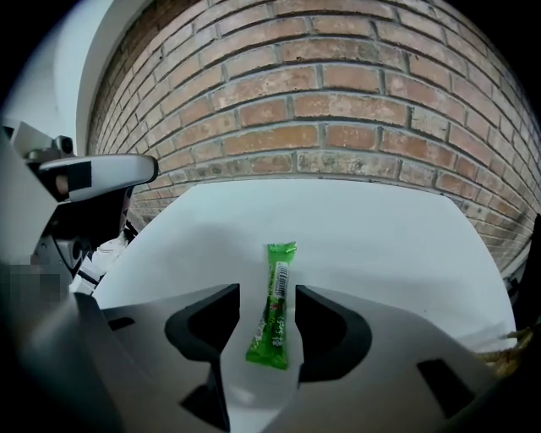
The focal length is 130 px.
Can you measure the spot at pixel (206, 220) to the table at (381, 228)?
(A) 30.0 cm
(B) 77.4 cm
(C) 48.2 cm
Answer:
(A) 30.0 cm
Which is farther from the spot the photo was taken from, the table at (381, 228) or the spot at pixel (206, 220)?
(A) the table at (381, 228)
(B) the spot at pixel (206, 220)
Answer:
(B) the spot at pixel (206, 220)
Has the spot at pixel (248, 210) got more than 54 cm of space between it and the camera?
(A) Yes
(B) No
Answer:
(B) No
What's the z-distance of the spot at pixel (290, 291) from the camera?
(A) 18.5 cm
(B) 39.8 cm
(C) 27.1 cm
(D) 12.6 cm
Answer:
(D) 12.6 cm
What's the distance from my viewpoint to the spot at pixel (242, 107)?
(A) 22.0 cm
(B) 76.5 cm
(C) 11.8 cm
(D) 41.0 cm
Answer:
(A) 22.0 cm
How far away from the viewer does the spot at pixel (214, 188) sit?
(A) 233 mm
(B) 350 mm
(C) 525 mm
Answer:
(B) 350 mm
